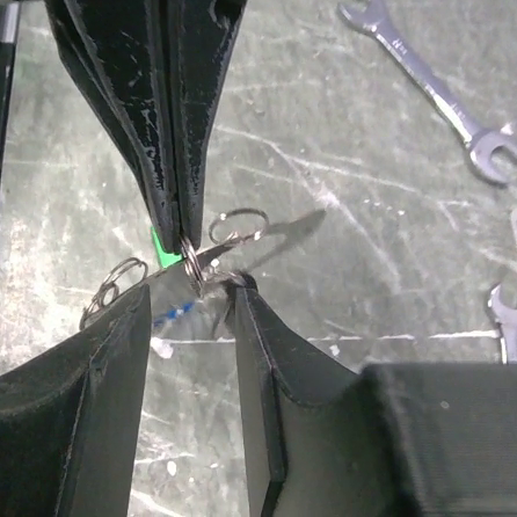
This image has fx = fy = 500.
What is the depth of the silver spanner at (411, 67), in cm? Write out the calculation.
Real span ≈ 18.4 cm
Endpoints: (356, 7), (492, 154)
Apparent span = √((492 − 356)² + (154 − 7)²) = 200 px
Distance from the camera = focal length × real span ÷ apparent span = 500 × 18.4 ÷ 200 = 46.0 cm
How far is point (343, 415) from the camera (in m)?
0.04
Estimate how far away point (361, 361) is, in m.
0.37
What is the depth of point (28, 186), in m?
0.39
